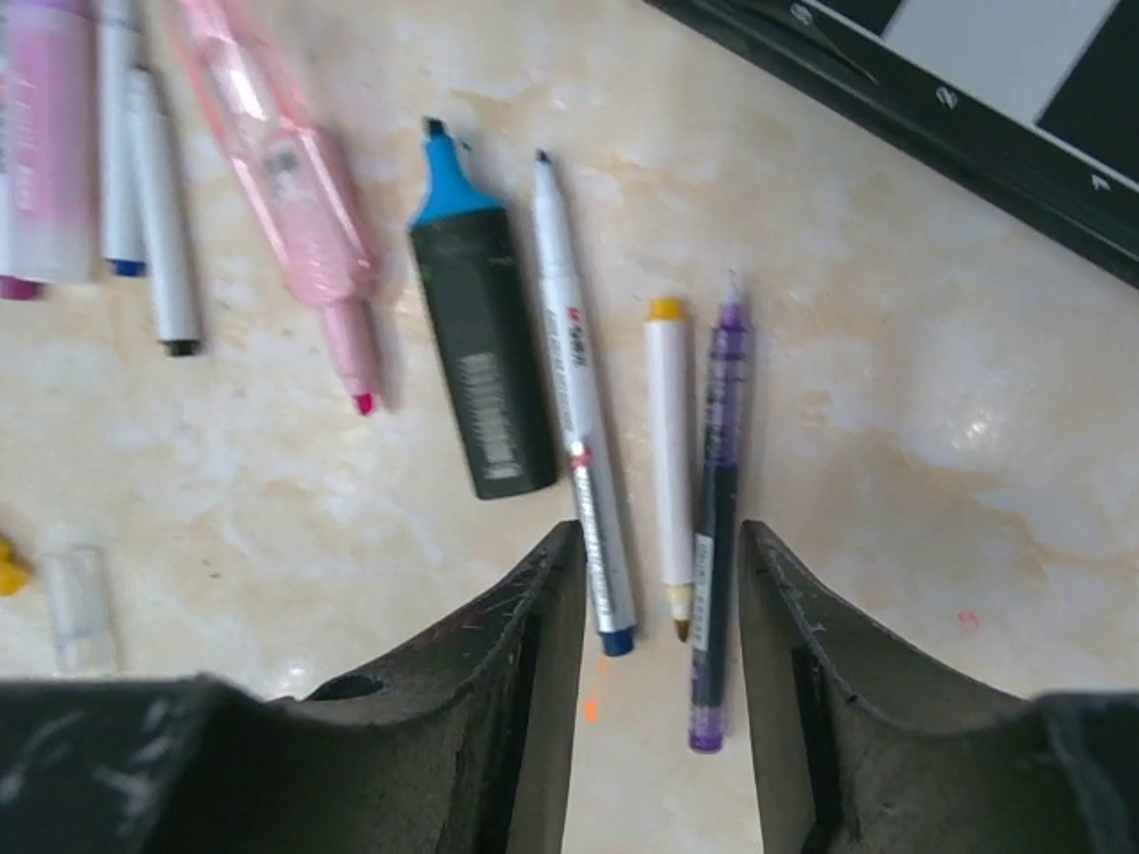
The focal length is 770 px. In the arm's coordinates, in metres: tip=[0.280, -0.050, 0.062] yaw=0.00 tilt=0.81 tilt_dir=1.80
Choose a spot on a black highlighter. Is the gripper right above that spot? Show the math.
Black highlighter: at (460, 226)
Where the gripper would land: (708, 499)
Gap right in the image ≈ -0.063 m
Gap up in the image ≈ 0.067 m
Image right, in the arm's axes = (cos(yaw), sin(yaw)) = (cos(0.00), sin(0.00)) = (1.000, 0.000)
Image up, in the arm's axes = (-sin(yaw), cos(yaw)) = (0.000, 1.000)
Move = gap right * image right + gap up * image up = -0.063 * (1.000, 0.000) + 0.067 * (0.000, 1.000) = (-0.063, 0.067) m
Target = tip + move = (0.280, -0.050) + (-0.063, 0.067) = (0.217, 0.017) m
Distance to move = sqrt((-0.063)^2 + 0.067^2) = 0.092 m
Lined up (within 0.02 m)? 0.092 >= 0.02, so no
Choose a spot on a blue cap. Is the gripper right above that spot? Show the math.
Blue cap: at (618, 644)
Where the gripper would land: (708, 499)
Gap right in the image ≈ -0.024 m
Gap up in the image ≈ -0.041 m
Image right, in the arm's axes = (cos(yaw), sin(yaw)) = (cos(0.00), sin(0.00)) = (1.000, 0.000)
Image up, in the arm's axes = (-sin(yaw), cos(yaw)) = (0.000, 1.000)
Move = gap right * image right + gap up * image up = -0.024 * (1.000, 0.000) + (-0.041) * (0.000, 1.000) = (-0.024, -0.041) m
Target = tip + move = (0.280, -0.050) + (-0.024, -0.041) = (0.256, -0.091) m
Distance to move = sqrt((-0.024)^2 + (-0.041)^2) = 0.048 m
Lined up (within 0.02 m)? 0.048 >= 0.02, so no
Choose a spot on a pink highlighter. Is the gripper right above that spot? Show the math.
Pink highlighter: at (276, 146)
Where the gripper would land: (708, 499)
Gap right in the image ≈ -0.115 m
Gap up in the image ≈ 0.090 m
Image right, in the arm's axes = (cos(yaw), sin(yaw)) = (cos(0.00), sin(0.00)) = (1.000, 0.000)
Image up, in the arm's axes = (-sin(yaw), cos(yaw)) = (0.000, 1.000)
Move = gap right * image right + gap up * image up = -0.115 * (1.000, 0.000) + 0.090 * (0.000, 1.000) = (-0.115, 0.090) m
Target = tip + move = (0.280, -0.050) + (-0.115, 0.090) = (0.165, 0.040) m
Distance to move = sqrt((-0.115)^2 + 0.090^2) = 0.146 m
Lined up (within 0.02 m)? 0.146 >= 0.02, so no
